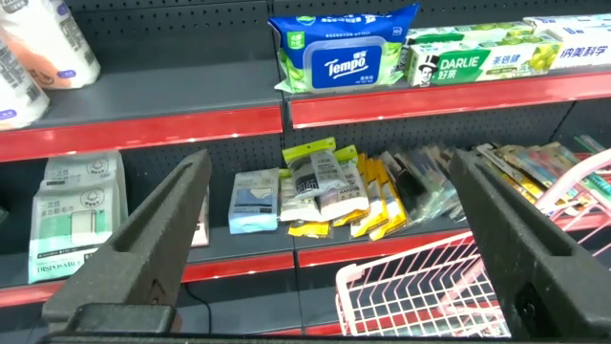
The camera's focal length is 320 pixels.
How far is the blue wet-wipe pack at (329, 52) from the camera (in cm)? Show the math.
Physical size ≈ 16.6 cm
Edges: (279, 57), (402, 45)
Apparent size = √((402 − 279)² + (57 − 45)²) = 124 px
Distance from the camera = focal length × physical size ÷ apparent size = 320 × 16.6 ÷ 124 = 42.8 cm
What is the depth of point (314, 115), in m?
0.460
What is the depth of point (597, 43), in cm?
47.8
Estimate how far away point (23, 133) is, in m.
0.433
